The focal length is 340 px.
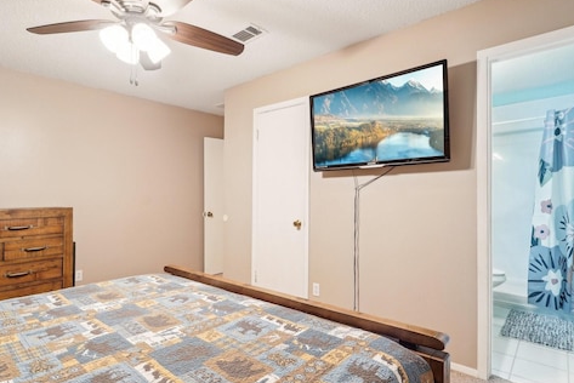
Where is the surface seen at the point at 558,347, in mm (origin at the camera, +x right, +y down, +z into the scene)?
(2122, 1222, 2758)

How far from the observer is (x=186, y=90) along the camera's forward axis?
13.0 feet

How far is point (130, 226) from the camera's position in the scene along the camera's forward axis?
13.5 feet

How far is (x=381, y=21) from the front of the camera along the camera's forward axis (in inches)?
98.2

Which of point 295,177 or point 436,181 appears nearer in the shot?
point 436,181

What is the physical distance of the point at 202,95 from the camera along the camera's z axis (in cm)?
416

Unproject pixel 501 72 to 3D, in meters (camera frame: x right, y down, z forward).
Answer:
(2.05, -1.15, 3.36)

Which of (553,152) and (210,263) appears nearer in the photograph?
(553,152)

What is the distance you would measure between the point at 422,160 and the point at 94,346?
84.9 inches

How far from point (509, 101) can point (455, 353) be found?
116 inches

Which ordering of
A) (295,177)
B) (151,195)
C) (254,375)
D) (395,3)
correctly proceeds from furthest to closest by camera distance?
(151,195)
(295,177)
(395,3)
(254,375)

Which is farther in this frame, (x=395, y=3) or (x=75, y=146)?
(x=75, y=146)

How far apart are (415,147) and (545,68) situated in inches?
74.0

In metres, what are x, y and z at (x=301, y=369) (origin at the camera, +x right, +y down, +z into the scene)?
(0.04, 0.56, 1.06)

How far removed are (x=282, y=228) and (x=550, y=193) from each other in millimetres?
2672

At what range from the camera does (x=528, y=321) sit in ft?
11.0

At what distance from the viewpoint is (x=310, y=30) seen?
2.61 metres

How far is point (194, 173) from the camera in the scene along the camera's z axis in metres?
4.83

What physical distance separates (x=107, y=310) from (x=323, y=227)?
1.93 meters

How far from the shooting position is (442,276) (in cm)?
239

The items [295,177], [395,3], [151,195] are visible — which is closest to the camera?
[395,3]

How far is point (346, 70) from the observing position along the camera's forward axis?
2929 millimetres

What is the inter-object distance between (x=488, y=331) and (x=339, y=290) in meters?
1.11
